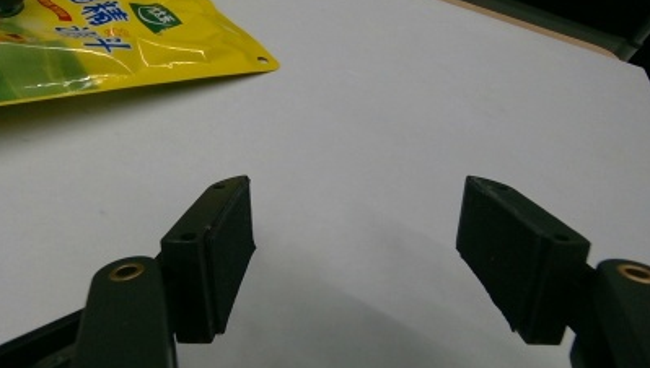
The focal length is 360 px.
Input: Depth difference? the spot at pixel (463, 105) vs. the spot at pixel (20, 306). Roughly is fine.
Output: 113 millimeters
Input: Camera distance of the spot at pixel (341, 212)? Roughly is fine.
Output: 145 millimeters
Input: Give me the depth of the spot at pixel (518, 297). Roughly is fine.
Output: 74 millimeters
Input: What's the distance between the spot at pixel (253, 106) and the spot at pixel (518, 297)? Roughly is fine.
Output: 146 millimeters
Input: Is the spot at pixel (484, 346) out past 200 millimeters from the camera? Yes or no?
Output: no
